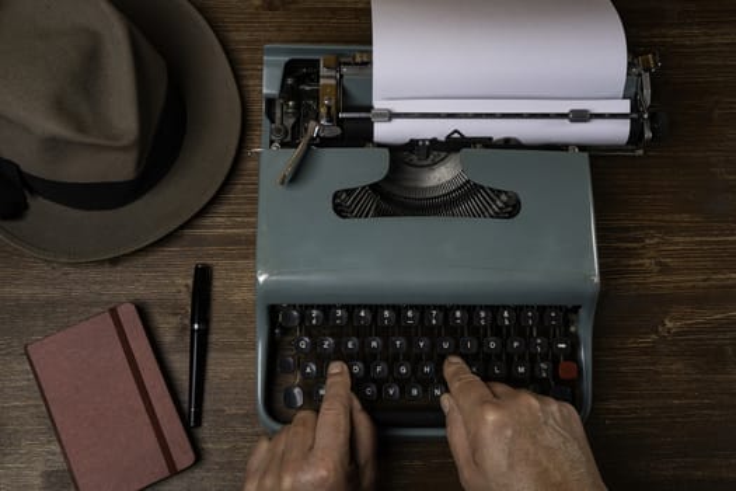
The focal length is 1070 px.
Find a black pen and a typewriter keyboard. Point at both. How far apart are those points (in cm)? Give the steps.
Black pen: pixel (198, 340), depth ≈ 93.3 cm
Typewriter keyboard: pixel (417, 355), depth ≈ 92.9 cm
Difference across the image ≈ 19.0 cm
Depth difference = 93.3 - 92.9 = 0.4 cm
Distance = √(difference across the image² + depth difference²) = √(19.0² + 0.4²) = 19.0 cm
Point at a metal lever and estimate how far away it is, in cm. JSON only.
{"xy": [299, 153], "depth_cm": 85.6}
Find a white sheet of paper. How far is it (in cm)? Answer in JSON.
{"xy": [508, 125], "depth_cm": 86.6}
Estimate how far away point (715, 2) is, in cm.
101.8
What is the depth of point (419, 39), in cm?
83.9
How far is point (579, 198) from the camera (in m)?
0.882
